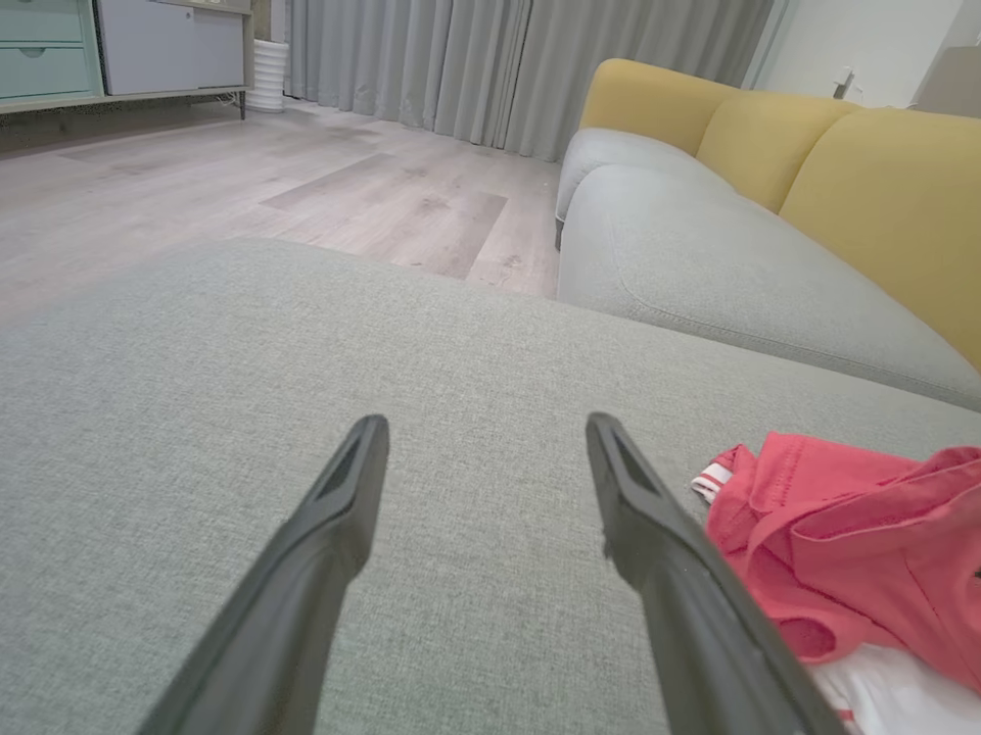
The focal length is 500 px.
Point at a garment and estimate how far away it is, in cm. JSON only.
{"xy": [852, 511], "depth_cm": 18.8}
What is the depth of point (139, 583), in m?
0.18
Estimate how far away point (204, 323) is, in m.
0.32
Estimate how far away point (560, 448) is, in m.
0.27
